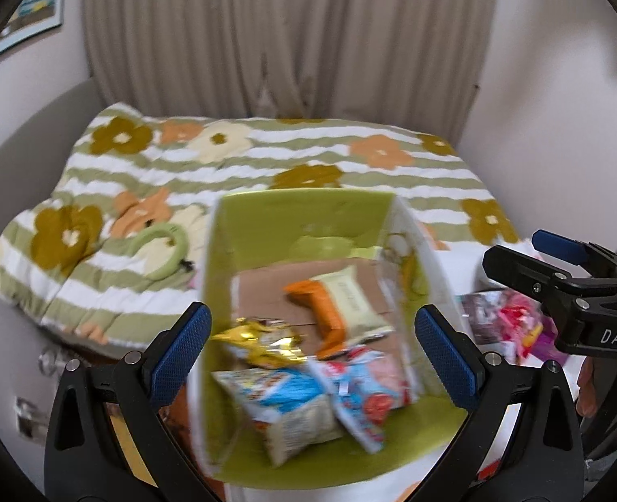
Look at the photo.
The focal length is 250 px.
### Measure the point at (253, 100) to the point at (208, 372), straight line. Measure in cm. Leave out the unit.
109.8

### Is the point at (307, 366) nearer the camera than the point at (384, 102), or is it the reverse?
point at (307, 366)

### what depth is the point at (442, 345) at
Measure in cm. Leave out the unit.
8.2

### Depth check: is the point at (208, 372) in front of the point at (329, 31) from the camera's point of view? (yes/no)
yes

